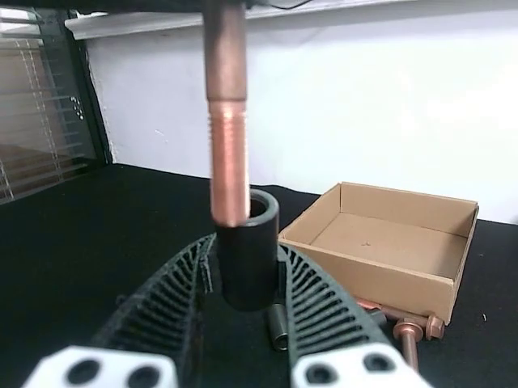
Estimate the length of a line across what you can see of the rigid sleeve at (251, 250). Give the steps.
Physical size ~ 1.9 cm
Opposite edges: (216, 250), (277, 250)
Size in the image = 277 - 216 = 61 px
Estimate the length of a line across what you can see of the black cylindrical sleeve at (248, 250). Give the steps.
Physical size ~ 1.9 cm
Opposite edges: (216, 250), (277, 251)
Size in the image = sqrt((277 - 216)**2 + (251 - 250)**2) = 61 px
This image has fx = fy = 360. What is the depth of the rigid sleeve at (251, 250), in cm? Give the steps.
Distance = focal length * physical size / size in the image = 360 * 1.9 / 61 = 11.2 cm
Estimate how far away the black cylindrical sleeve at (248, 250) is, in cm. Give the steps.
Distance = focal length * physical size / size in the image = 360 * 1.9 / 61 = 11.2 cm
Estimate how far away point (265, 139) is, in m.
0.547
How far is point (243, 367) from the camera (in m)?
0.262
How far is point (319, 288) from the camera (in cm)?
10.3
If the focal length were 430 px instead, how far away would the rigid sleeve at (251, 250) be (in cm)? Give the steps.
Distance = focal length * physical size / size in the image = 430 * 1.9 / 61 = 13.4 cm
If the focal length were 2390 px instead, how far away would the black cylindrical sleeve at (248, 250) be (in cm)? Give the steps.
Distance = focal length * physical size / size in the image = 2390 * 1.9 / 61 = 74.4 cm
